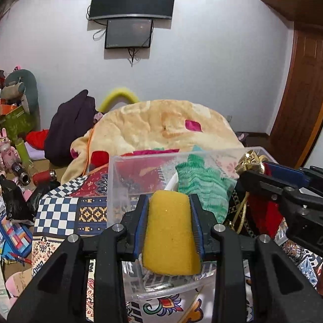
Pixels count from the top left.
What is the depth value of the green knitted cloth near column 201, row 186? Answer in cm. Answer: 14.7 centimetres
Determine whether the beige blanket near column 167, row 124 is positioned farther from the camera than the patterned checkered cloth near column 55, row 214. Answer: Yep
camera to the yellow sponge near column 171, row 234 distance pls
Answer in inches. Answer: 3.6 inches
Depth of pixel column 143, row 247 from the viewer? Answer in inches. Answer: 3.5 inches
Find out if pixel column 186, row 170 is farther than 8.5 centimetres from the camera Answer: Yep
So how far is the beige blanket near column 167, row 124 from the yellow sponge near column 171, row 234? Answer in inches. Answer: 24.8 inches
